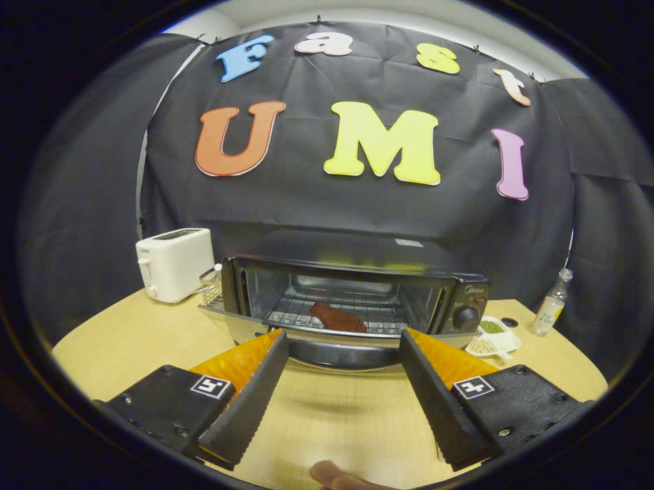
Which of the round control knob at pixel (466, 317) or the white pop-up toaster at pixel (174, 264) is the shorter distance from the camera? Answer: round control knob
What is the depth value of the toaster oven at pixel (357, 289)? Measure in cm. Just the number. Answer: 46.8
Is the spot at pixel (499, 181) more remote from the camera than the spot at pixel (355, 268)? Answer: yes
